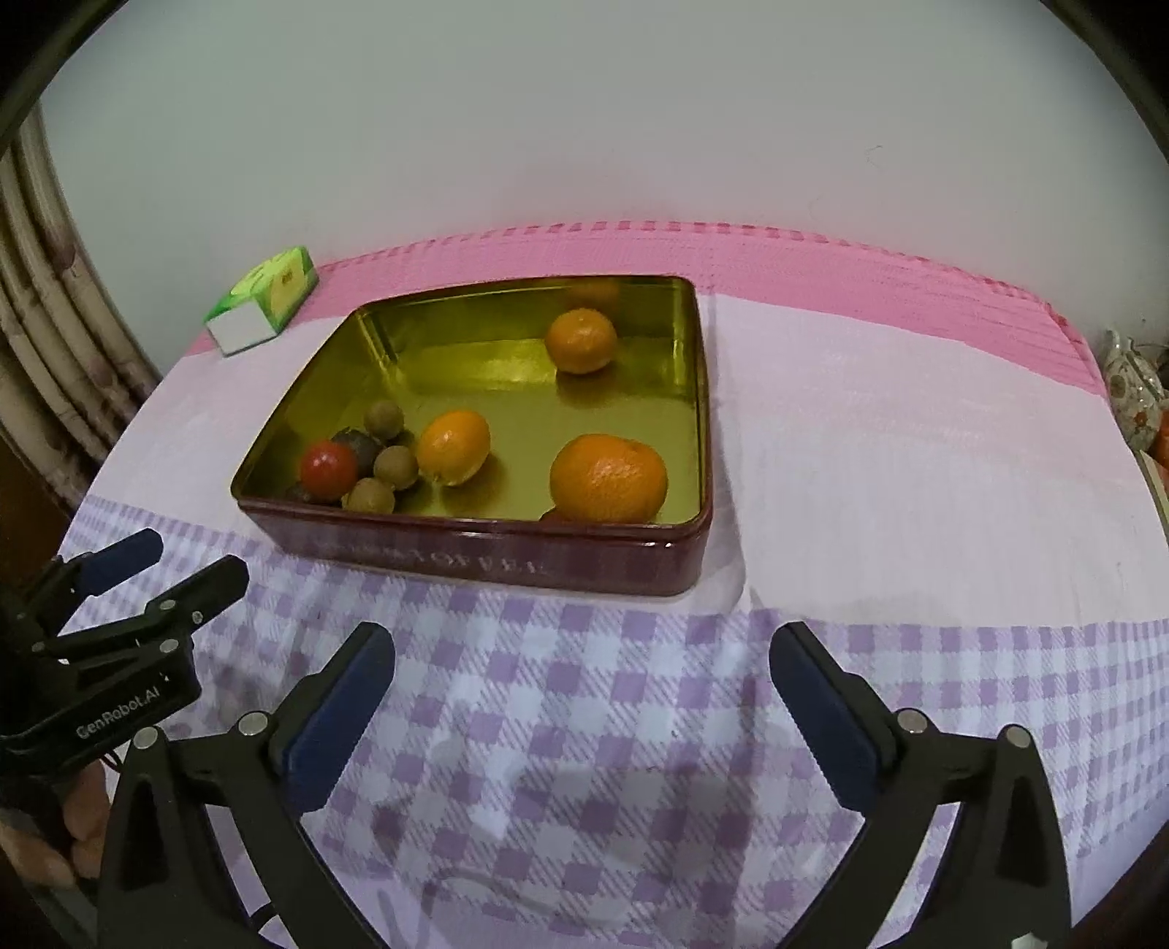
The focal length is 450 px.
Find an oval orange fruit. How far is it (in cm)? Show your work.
Position in the image: (603, 479)
Edges: (549, 478), (667, 478)
Apparent span = 667 − 549 = 118 px
True span ≈ 4.0 cm
Depth = focal length × true span / apparent span = 450 × 4.0 / 118 = 15.3 cm
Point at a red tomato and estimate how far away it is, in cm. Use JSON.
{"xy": [326, 463], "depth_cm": 19.8}
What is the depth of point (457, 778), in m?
0.15
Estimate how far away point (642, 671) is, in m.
0.17
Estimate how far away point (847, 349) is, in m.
0.27
